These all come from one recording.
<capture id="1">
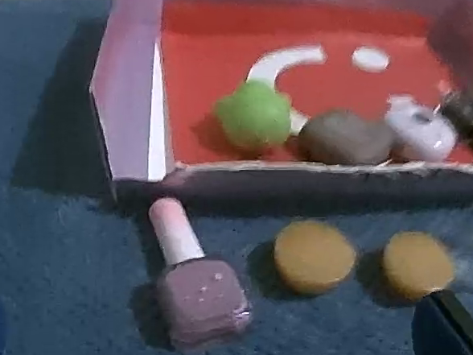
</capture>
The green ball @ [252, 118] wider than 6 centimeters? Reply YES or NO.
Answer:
NO
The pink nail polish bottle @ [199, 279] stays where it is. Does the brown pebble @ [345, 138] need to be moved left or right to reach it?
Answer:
left
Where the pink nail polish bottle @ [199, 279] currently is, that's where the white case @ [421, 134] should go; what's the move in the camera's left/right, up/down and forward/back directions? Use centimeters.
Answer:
left: 13.6 centimeters; down: 6.3 centimeters; back: 8.9 centimeters
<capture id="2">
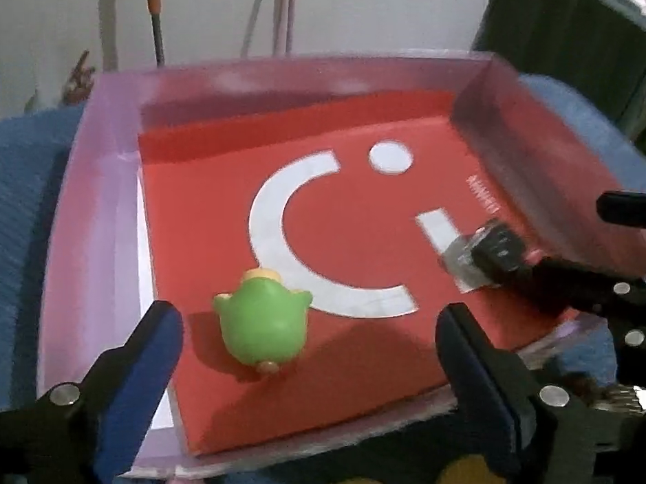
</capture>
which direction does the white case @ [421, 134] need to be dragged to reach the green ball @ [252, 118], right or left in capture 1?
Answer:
left
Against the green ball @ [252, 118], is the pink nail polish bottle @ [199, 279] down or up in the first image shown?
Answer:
down
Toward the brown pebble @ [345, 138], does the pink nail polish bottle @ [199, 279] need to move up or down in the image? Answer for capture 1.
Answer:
up
